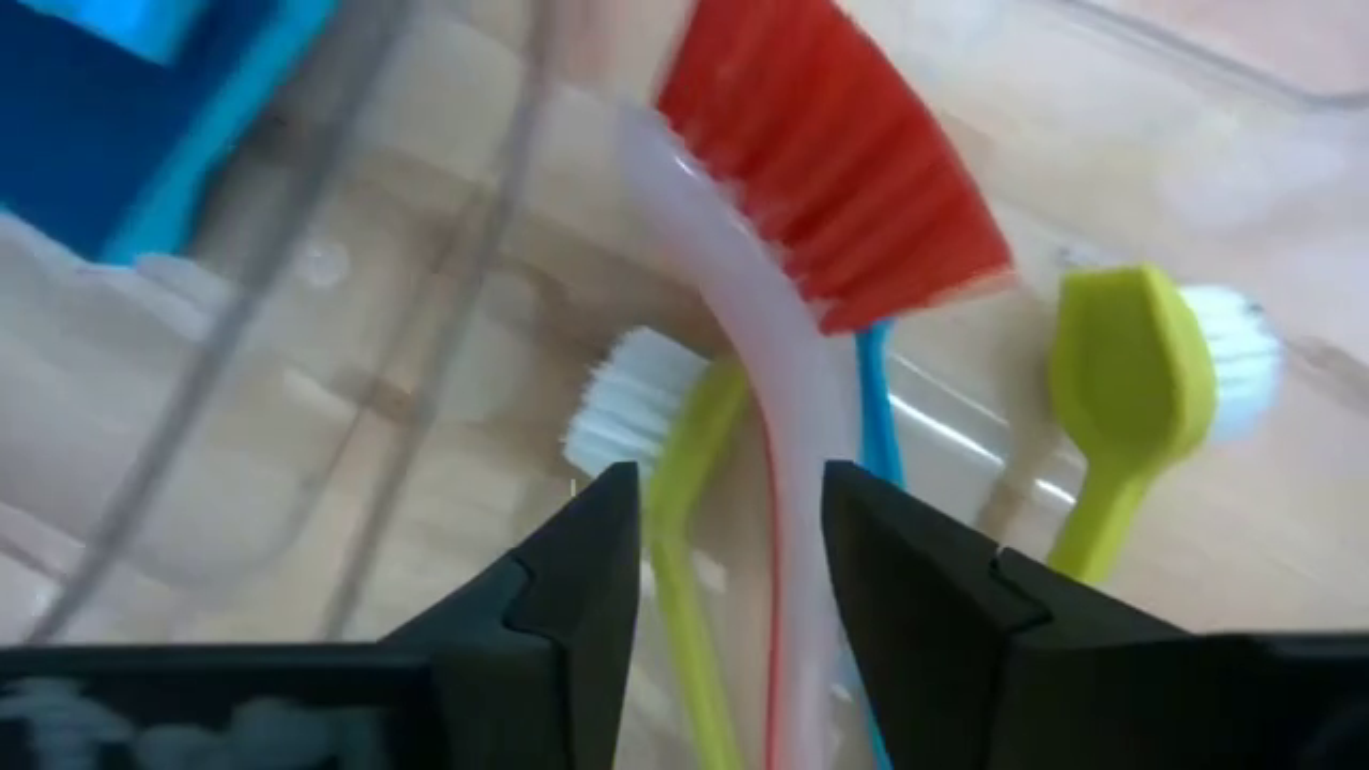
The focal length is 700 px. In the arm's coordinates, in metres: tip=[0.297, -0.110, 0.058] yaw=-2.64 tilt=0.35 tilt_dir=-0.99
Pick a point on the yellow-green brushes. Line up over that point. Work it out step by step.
Yellow-green brushes: at (1113, 407)
Spot straight below the gripper: (730, 455)
Gap right in the image ≈ 0.083 m
Gap up in the image ≈ 0.014 m
Image right, in the arm's axes = (cos(yaw), sin(yaw)) = (cos(-2.64), sin(-2.64)) = (-0.877, -0.481)
Image up, in the arm's axes = (-sin(yaw), cos(yaw)) = (0.481, -0.877)
Move = gap right * image right + gap up * image up = 0.083 * (-0.877, -0.481) + 0.014 * (0.481, -0.877) = (-0.066, -0.052) m
New position = tip + move = (0.297, -0.110) + (-0.066, -0.052) = (0.231, -0.162) m
Length of the move = sqrt((-0.066)^2 + (-0.052)^2) = 0.084 m
Lined up before moving (within 0.02 m)? 0.084 >= 0.02, so no
